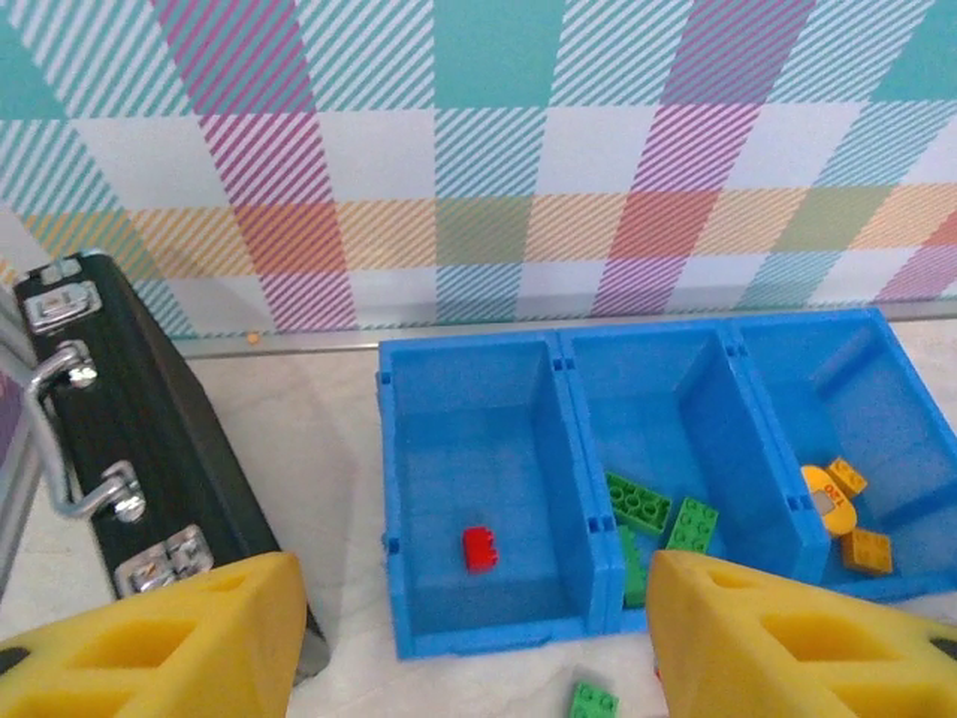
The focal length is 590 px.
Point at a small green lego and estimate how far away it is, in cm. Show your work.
Pixel: (696, 522)
Endpoints: (676, 522), (711, 535)
Apparent span = √((711 - 676)² + (535 - 522)²) = 37 px
Real span ≈ 3.1 cm
Depth = focal length · real span / apparent span = 590 · 3.1 / 37 = 49.4 cm
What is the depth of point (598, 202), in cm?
53.5
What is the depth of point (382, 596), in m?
0.491
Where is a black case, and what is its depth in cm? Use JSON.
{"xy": [144, 415], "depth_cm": 33.5}
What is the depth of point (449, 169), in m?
0.490
